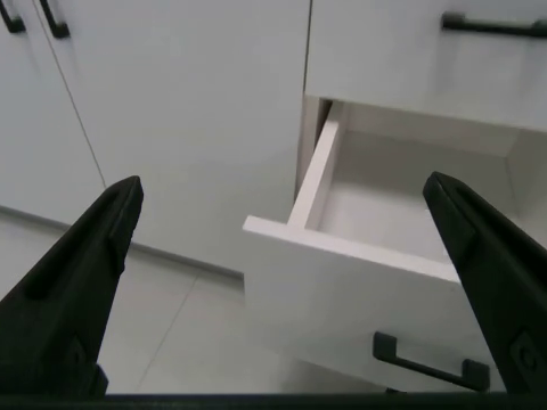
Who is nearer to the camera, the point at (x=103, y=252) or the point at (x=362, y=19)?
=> the point at (x=103, y=252)
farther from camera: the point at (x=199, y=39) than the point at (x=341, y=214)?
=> no
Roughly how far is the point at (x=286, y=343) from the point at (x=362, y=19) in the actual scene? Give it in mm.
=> 357 mm
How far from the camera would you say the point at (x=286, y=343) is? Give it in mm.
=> 412 mm
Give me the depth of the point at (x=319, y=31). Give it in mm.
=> 414 mm
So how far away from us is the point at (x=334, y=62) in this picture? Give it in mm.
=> 432 mm
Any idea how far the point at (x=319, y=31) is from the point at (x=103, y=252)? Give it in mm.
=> 391 mm
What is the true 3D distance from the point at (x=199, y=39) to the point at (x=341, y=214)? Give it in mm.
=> 305 mm
